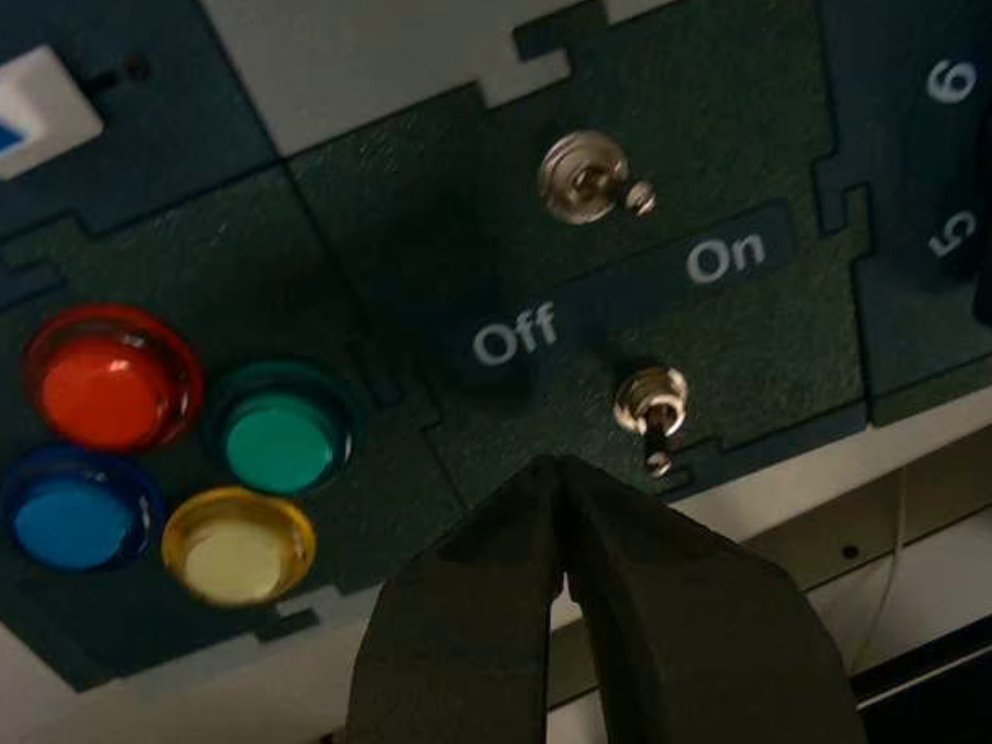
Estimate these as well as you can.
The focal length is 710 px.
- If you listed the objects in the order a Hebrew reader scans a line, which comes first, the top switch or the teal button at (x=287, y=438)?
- The teal button
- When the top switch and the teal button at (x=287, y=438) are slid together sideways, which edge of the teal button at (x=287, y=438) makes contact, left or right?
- Left
